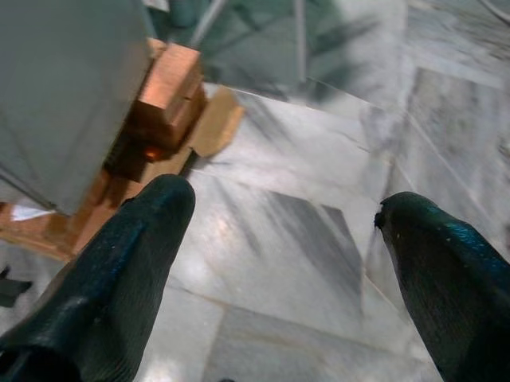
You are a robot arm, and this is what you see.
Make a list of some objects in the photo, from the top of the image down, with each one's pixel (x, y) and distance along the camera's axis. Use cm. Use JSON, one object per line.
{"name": "grey metal leg", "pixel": [213, 11], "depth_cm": 80.2}
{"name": "grey metal leg", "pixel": [301, 12], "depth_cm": 79.9}
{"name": "white paper", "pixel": [21, 211], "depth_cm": 59.2}
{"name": "black plastic part", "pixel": [15, 289], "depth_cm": 70.6}

